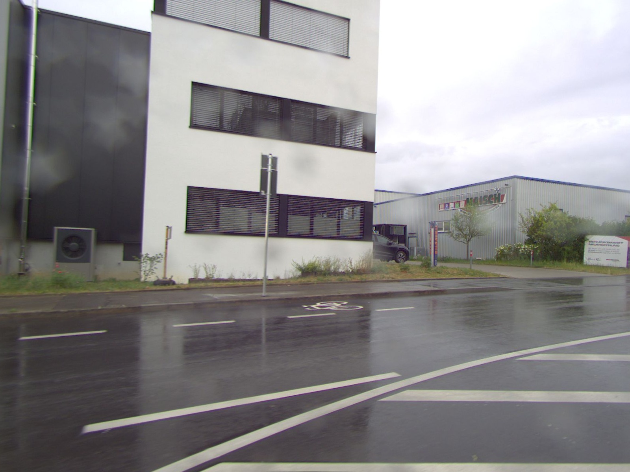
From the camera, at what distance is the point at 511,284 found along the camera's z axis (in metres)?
12.5

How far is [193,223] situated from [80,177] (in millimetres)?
4003

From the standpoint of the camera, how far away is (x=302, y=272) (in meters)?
13.2

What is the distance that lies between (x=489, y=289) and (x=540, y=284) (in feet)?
8.25

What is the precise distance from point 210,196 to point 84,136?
461cm

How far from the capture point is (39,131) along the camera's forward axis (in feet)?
42.0

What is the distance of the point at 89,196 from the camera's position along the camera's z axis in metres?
13.4

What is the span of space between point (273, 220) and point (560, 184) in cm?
2479

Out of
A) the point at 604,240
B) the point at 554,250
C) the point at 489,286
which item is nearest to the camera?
the point at 489,286

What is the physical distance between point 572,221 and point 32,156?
2783cm

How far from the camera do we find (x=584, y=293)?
23.2 m

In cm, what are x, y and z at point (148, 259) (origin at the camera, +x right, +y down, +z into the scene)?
(-496, 68, 1152)

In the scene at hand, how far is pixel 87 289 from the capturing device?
29.2 ft

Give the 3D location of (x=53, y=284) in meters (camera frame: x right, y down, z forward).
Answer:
(-6.52, 1.18, 9.60)

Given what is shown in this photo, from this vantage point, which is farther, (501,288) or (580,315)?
(580,315)

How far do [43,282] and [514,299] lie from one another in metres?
28.0

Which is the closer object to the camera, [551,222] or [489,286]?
[489,286]

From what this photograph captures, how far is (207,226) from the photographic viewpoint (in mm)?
14461

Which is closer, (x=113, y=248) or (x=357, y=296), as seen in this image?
(x=357, y=296)

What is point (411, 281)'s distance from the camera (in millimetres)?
12071

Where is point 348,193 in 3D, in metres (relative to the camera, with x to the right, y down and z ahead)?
(1.43, -1.72, 16.40)

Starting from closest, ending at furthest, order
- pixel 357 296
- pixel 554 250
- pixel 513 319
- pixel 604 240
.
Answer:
1. pixel 357 296
2. pixel 604 240
3. pixel 554 250
4. pixel 513 319

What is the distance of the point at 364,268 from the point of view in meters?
14.3
